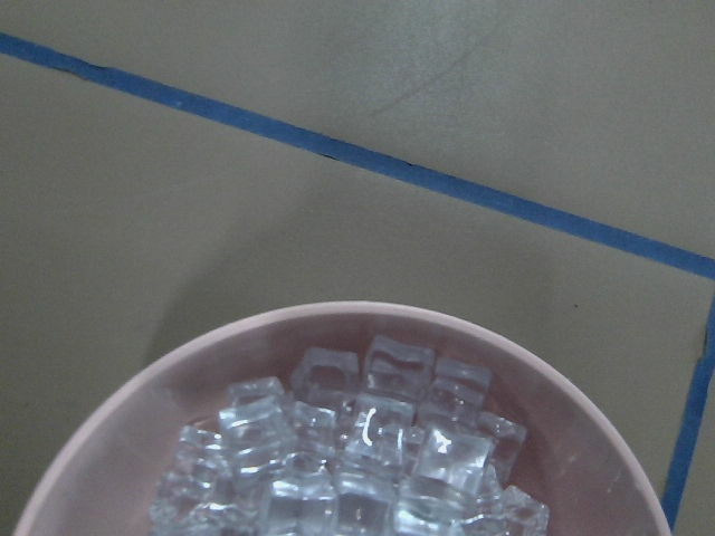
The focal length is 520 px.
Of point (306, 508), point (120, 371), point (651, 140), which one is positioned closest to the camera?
point (306, 508)

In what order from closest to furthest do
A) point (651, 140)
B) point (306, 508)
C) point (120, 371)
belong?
point (306, 508) < point (120, 371) < point (651, 140)

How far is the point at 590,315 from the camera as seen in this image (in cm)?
25.8

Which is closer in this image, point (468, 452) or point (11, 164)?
point (468, 452)

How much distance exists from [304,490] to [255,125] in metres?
0.170

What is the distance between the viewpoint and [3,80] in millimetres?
253

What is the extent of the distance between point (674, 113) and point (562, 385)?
18.9 cm

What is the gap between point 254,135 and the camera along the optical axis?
0.256m

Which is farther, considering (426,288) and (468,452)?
(426,288)

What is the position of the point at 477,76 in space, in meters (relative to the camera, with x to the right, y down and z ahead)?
(0.061, -0.097, 0.264)

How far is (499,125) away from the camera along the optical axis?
0.262m

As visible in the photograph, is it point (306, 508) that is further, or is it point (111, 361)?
point (111, 361)

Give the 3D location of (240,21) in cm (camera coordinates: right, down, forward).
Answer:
(-6.0, -12.4, 26.0)

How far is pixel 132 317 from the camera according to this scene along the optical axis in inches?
9.74

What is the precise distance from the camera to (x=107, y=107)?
0.834 feet

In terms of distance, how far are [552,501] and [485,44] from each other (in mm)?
217

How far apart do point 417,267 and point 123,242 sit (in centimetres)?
14.3

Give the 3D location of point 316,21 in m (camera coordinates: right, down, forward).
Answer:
(-0.021, -0.124, 0.262)

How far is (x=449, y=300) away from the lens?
0.839ft

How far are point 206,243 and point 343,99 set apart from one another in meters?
0.099

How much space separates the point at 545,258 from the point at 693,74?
127 millimetres

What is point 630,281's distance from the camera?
10.24 inches

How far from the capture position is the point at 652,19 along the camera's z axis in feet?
0.888
